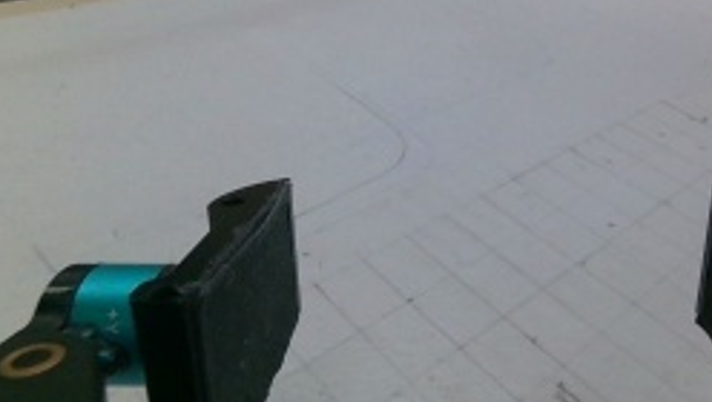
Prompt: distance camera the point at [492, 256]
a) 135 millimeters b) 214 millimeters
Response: b

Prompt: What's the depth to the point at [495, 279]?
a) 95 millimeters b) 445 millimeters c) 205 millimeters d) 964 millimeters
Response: c

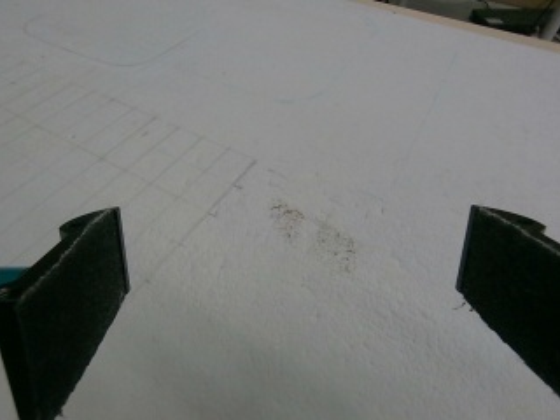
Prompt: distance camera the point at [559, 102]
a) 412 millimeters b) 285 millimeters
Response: b

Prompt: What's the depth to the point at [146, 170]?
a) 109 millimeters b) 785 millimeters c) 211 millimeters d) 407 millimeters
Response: c

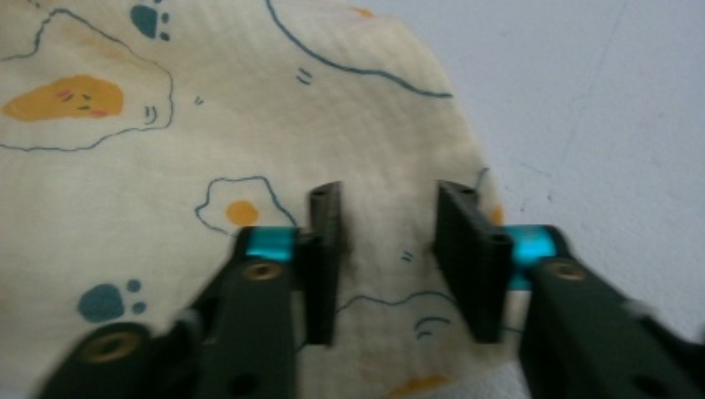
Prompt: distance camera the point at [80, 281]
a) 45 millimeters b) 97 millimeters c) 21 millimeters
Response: b

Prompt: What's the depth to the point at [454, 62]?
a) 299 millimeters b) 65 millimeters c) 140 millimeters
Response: c

